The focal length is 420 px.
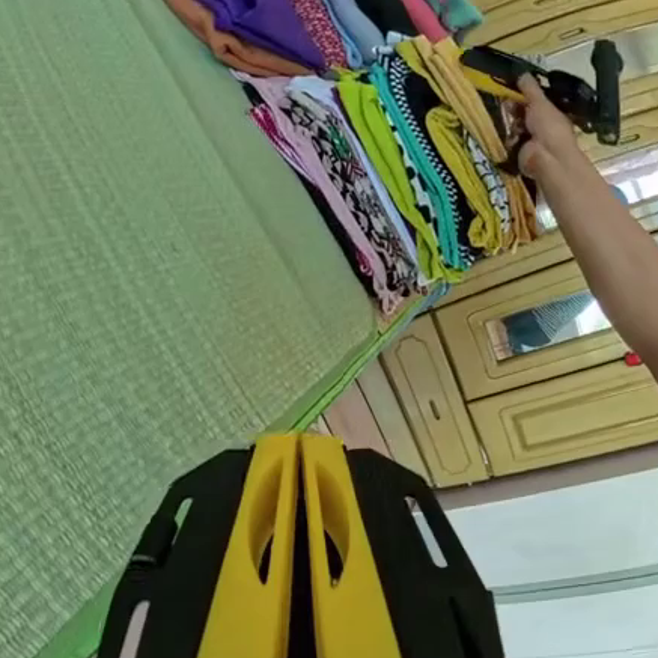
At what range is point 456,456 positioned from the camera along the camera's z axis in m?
1.698

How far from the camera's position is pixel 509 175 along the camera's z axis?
609mm

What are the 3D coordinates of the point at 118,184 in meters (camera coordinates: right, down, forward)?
(-0.174, -0.133, 0.337)

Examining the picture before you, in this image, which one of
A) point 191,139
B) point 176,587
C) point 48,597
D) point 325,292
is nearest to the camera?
point 176,587

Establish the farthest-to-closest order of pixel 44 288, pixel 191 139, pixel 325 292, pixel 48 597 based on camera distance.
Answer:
pixel 325 292
pixel 191 139
pixel 44 288
pixel 48 597

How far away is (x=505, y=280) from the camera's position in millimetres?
1448

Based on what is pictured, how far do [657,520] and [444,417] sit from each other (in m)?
1.039

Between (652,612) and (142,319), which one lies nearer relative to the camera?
(142,319)

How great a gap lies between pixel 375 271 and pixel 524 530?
4.948 feet

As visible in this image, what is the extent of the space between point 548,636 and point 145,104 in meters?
2.744

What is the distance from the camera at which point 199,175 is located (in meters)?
0.449

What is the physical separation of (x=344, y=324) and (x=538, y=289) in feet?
3.615

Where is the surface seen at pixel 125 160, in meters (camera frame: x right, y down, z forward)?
(-0.176, -0.162, 0.354)

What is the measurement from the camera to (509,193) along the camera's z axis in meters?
0.610

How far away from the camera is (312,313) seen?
52.2 cm

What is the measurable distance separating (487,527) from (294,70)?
5.821ft

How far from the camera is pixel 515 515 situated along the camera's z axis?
1581 mm

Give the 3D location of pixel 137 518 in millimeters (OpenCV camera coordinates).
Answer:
(-124, 116, 235)

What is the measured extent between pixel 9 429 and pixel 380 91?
0.652 m

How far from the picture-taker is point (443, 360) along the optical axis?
158.3 cm

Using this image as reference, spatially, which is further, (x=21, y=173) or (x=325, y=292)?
(x=325, y=292)

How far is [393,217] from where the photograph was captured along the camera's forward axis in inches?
26.04

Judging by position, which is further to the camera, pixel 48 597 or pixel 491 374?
pixel 491 374
